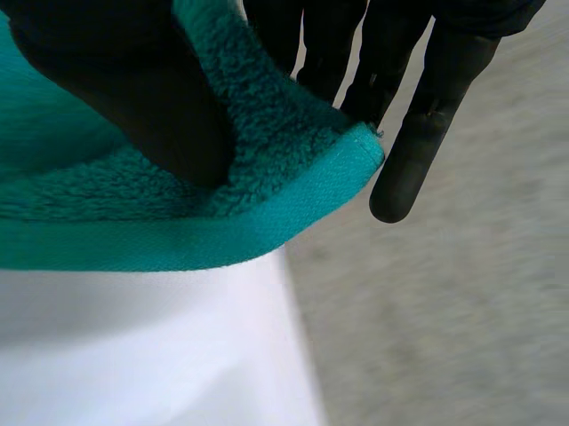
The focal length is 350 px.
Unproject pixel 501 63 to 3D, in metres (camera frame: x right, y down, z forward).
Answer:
(0.327, -0.218, 0.514)

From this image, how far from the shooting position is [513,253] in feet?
1.610

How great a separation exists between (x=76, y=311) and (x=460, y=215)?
0.500 meters

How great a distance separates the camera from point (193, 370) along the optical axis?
1.202ft

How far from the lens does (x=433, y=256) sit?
0.532 metres

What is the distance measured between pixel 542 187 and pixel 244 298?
447mm

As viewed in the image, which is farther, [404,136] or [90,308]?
[90,308]

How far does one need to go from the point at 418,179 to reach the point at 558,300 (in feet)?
1.623

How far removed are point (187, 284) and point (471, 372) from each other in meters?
0.422

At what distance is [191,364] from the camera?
367mm

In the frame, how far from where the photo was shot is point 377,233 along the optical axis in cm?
56.8

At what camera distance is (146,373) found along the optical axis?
12.31 inches

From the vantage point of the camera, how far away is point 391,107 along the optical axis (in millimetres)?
576

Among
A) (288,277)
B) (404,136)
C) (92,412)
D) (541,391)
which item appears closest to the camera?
(404,136)

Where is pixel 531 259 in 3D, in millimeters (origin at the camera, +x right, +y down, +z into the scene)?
(347, 69, 482)

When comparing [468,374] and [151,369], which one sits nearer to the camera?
[151,369]

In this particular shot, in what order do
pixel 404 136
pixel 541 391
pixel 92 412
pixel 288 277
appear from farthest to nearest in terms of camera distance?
pixel 288 277
pixel 541 391
pixel 92 412
pixel 404 136

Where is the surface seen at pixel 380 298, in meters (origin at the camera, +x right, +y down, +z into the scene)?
(0.159, 0.142, 0.558)

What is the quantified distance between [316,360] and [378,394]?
110 mm

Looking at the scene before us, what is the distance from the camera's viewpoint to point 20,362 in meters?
0.228

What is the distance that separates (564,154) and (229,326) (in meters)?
0.509

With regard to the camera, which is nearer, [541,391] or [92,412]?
[92,412]

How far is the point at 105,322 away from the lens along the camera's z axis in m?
0.292
